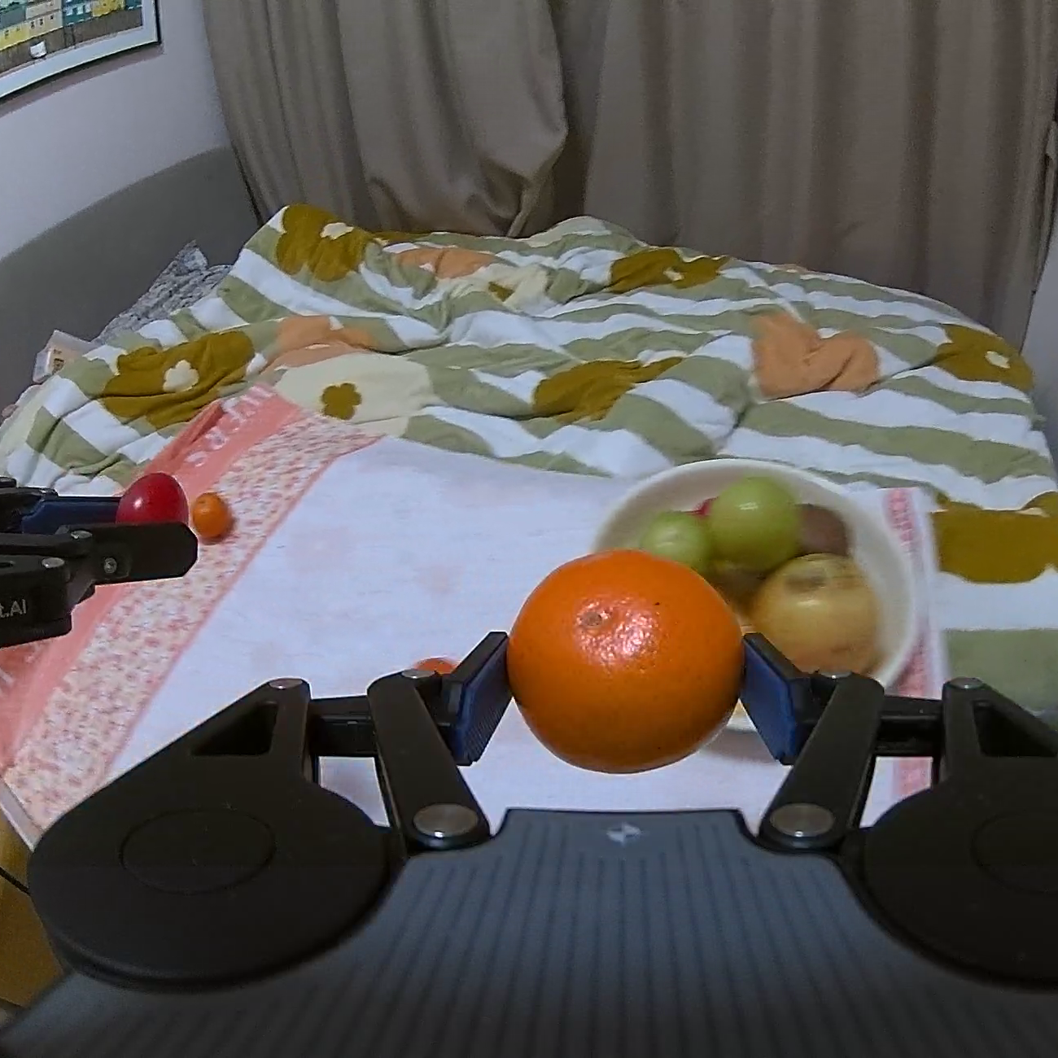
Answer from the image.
Q: Pulling a string tight with the tomato near x=154, y=497 as the anchor and the larger orange near x=623, y=655 as the far end, which way does it stretch in the image, left or right?
A: Right
Q: Does nudging the tomato near x=154, y=497 toward the right edge of the picture mean closing in on the larger orange near x=623, y=655 sideways?
A: Yes
